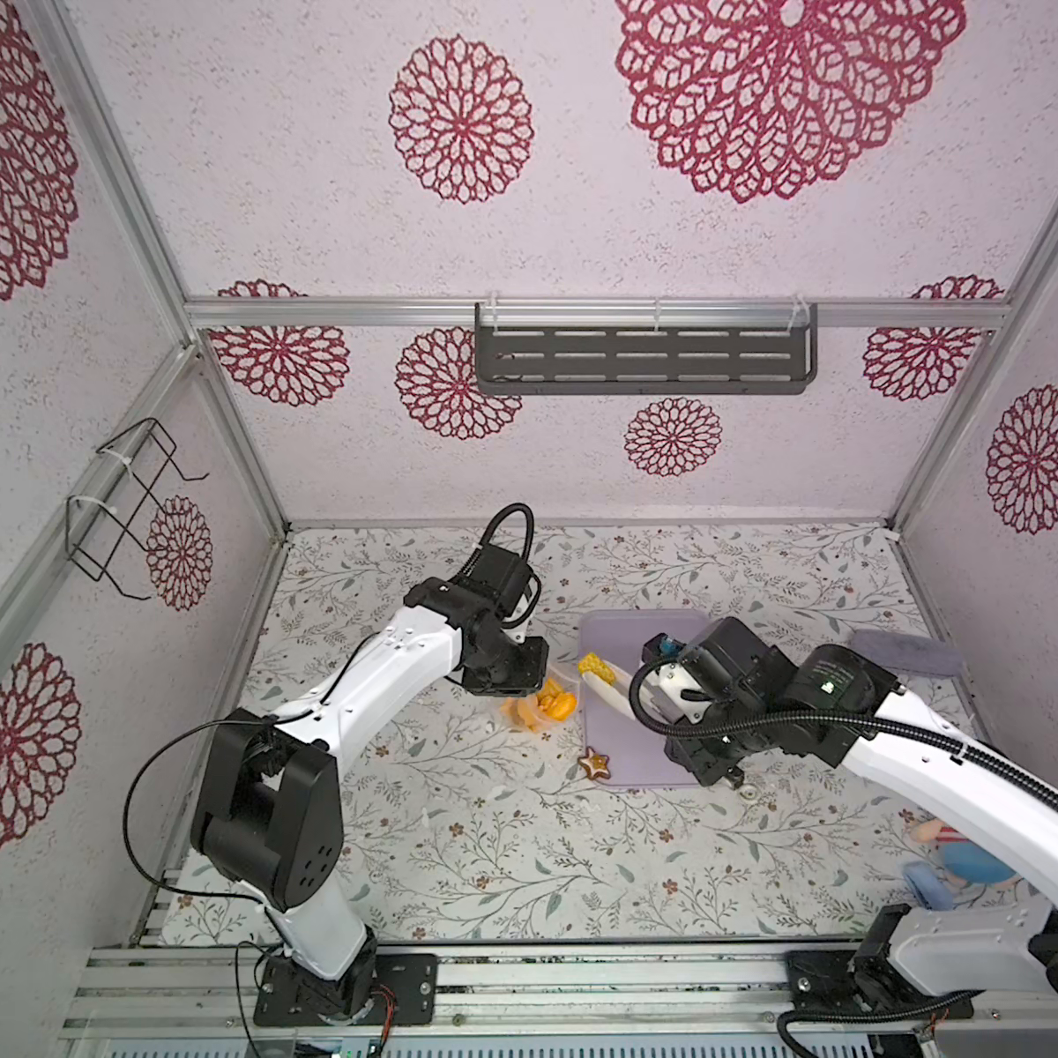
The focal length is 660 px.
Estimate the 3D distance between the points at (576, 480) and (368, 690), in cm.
77.7
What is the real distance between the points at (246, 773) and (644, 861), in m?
0.54
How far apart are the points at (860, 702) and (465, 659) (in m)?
0.35
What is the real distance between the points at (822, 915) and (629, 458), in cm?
76.6
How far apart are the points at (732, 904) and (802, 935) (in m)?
0.09
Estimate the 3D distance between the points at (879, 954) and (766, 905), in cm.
18.5
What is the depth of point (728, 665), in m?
0.56
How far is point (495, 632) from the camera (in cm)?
66.8
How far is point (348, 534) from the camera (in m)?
1.23
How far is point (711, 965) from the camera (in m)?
0.79
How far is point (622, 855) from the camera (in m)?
0.86
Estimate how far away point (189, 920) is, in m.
0.81
